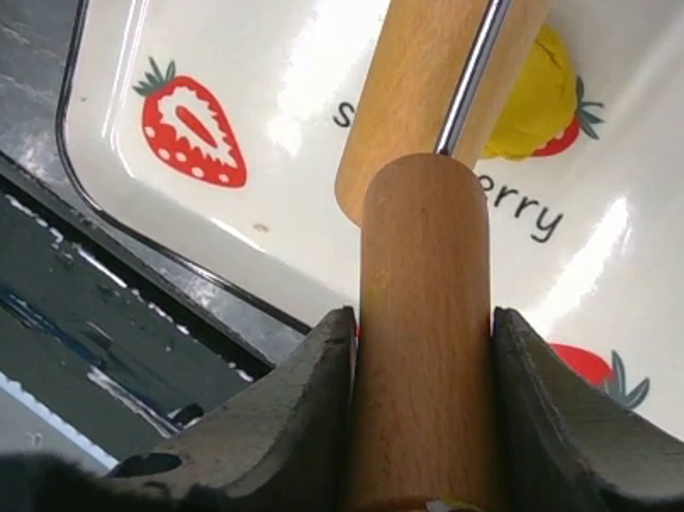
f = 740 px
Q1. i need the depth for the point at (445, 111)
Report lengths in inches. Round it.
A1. Approx. 7 in.

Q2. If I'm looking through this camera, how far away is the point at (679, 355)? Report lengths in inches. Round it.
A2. Approx. 12 in.

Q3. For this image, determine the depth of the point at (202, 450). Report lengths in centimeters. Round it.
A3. Approx. 8 cm.

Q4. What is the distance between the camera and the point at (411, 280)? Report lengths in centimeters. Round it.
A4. Approx. 14 cm.

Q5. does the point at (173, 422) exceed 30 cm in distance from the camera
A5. Yes.

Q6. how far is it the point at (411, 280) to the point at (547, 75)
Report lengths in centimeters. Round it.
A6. Approx. 16 cm.

